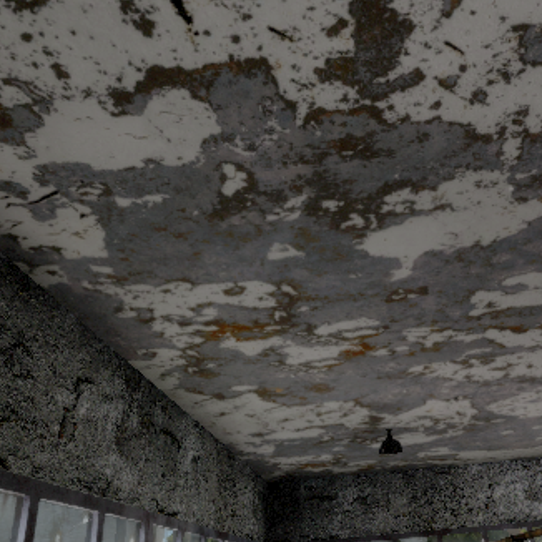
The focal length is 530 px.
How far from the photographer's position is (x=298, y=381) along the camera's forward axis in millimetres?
8183

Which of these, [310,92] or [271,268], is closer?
[310,92]

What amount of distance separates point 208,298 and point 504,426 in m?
8.58

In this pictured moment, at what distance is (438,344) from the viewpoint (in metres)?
7.11

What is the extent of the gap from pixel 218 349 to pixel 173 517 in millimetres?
3086

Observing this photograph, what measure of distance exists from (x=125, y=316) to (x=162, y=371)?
1.71 metres

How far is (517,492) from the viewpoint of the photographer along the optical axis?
1422 centimetres

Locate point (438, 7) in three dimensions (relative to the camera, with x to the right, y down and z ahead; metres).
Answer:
(0.95, -1.45, 3.11)

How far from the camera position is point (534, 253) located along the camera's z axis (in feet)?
17.0

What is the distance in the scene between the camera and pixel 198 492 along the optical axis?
9.32 m

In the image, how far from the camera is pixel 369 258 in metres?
5.25

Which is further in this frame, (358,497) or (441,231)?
(358,497)

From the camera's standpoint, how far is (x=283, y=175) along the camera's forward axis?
14.0 feet

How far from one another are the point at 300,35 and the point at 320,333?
405 centimetres

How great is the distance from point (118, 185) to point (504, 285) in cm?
407

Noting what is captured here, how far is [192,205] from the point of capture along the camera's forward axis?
4.57 m

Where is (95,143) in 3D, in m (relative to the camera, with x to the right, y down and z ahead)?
(-1.17, -0.83, 4.01)

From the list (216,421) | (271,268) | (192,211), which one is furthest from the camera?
(216,421)

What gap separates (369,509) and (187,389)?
932 cm

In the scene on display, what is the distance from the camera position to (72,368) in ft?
19.4

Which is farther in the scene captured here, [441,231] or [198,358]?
[198,358]

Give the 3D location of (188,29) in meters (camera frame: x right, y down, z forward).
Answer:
(-0.43, -1.31, 3.27)

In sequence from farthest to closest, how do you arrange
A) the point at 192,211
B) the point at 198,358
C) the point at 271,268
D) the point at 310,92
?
the point at 198,358 → the point at 271,268 → the point at 192,211 → the point at 310,92
